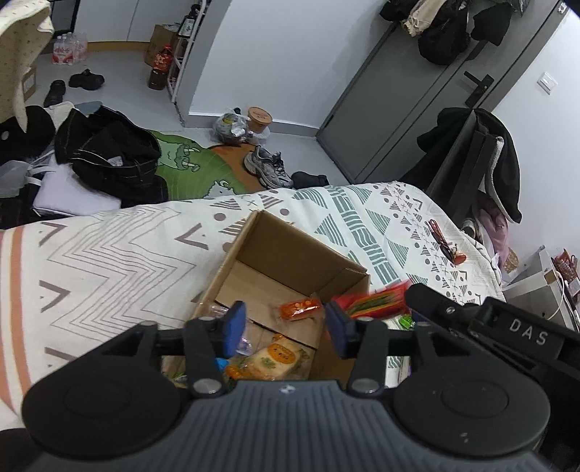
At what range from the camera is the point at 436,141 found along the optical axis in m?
0.89

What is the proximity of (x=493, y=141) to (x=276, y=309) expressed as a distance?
802mm

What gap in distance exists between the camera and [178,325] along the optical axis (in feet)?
0.88

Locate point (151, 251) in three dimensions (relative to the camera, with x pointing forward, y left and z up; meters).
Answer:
(0.301, 0.164, -0.011)

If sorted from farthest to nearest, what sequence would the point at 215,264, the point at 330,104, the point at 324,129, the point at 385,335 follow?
the point at 324,129
the point at 330,104
the point at 215,264
the point at 385,335

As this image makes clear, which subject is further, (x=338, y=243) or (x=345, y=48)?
(x=345, y=48)

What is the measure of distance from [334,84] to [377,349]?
1703 millimetres

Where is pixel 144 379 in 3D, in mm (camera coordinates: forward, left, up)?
(56, 36, -35)

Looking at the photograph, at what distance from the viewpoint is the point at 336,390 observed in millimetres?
58

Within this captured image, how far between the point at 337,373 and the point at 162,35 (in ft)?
6.43

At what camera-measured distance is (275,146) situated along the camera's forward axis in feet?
4.86

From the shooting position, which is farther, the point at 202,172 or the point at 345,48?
the point at 345,48

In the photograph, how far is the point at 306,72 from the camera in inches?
50.32

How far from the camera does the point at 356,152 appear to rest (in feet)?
5.12

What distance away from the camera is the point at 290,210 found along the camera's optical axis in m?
0.47

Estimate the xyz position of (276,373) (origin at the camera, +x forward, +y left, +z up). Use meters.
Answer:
(0.239, 0.009, -0.125)

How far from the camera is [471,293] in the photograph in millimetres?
596

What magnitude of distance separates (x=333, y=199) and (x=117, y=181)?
2.043 feet

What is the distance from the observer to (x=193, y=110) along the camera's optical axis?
1.19 m

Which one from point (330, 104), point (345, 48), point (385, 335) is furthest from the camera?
point (330, 104)

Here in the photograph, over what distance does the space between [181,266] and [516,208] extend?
3.467ft

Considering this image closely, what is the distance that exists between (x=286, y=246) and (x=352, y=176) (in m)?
1.41

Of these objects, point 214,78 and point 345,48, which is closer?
point 214,78
